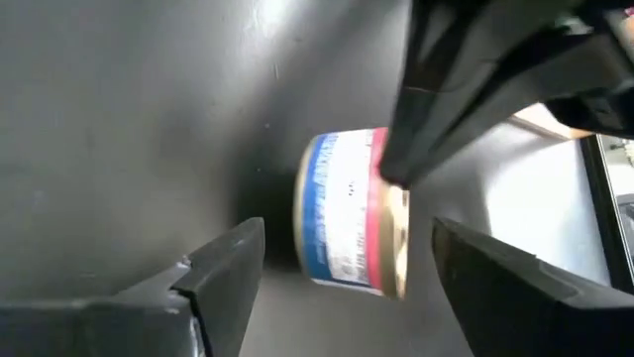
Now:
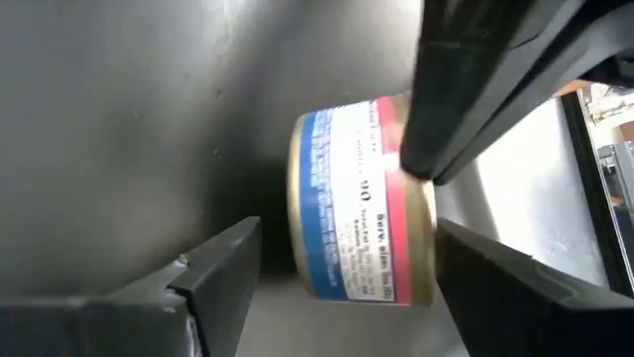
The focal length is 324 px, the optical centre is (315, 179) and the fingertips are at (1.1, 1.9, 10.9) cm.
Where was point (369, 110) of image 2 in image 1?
[367, 137]
